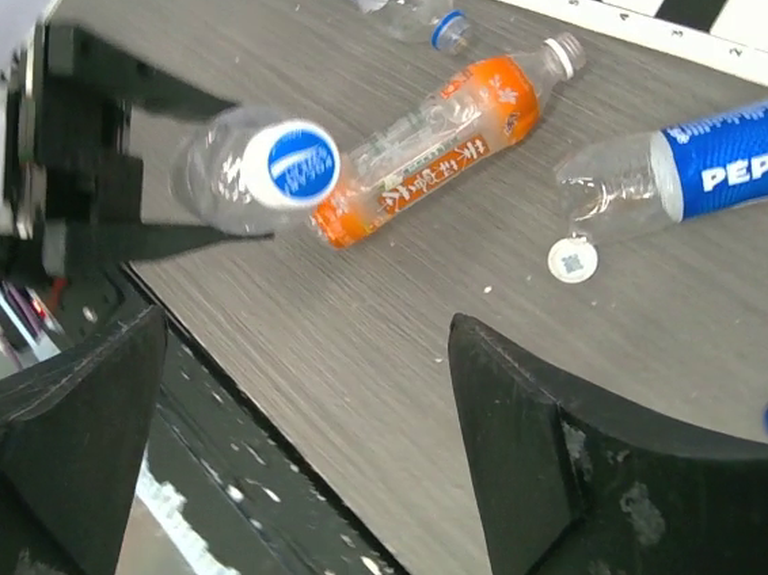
Question: If you scanned the image starting at its right edge, which would you reach last, the orange-labelled bottle at x=478, y=117 or the white cap at x=289, y=164?
Answer: the white cap

Question: From the camera's view, to sweep the orange-labelled bottle at x=478, y=117 away from the gripper, do you sweep to the left?
Answer: no

Question: A robot must accept the correct claim about distance to the camera. Which does it accept: the orange-labelled bottle at x=478, y=117 is nearer or the white cap at x=289, y=164 is nearer?
Answer: the white cap is nearer

